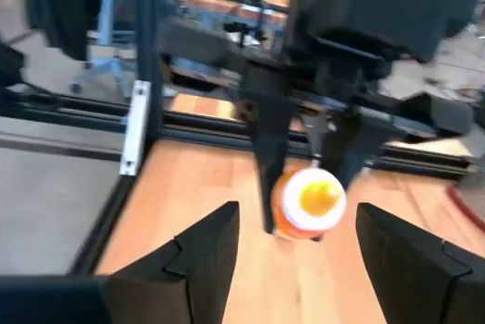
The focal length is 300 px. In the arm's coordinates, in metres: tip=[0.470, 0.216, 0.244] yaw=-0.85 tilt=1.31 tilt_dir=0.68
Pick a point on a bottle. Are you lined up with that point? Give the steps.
Bottle: at (307, 199)
Where the gripper would land, going straight down: below the picture
Gap right in the picture ≈ 0.005 m
Gap up in the picture ≈ 0.019 m
Picture right, in the arm's axes = (cos(yaw), sin(yaw)) = (cos(-0.85), sin(-0.85)) = (0.660, -0.751)
Picture up, in the arm's axes = (-sin(yaw), cos(yaw)) = (0.751, 0.660)
Move = gap right × picture right + gap up × picture up = 0.005 × (0.660, -0.751) + 0.019 × (0.751, 0.660) = (0.018, 0.009) m
Target = tip + move = (0.470, 0.216) + (0.018, 0.009) = (0.488, 0.225) m
Length of the move = √(0.018² + 0.009²) = 0.02012 m
Lined up (within 0.02 m)? 0.02012 ≥ 0.02, so no
